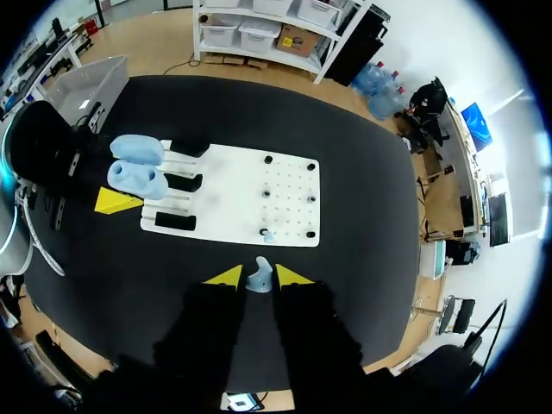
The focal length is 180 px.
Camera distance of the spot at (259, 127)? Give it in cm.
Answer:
About 32.6 centimeters
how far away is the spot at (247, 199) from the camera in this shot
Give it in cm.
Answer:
About 28.6 centimeters
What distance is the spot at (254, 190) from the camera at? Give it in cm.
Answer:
About 29.2 centimeters
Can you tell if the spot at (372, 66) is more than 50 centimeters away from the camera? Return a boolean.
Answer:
True
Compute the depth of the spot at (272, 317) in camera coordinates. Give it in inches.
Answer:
About 10.2 inches
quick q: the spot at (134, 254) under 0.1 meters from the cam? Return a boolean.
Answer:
False
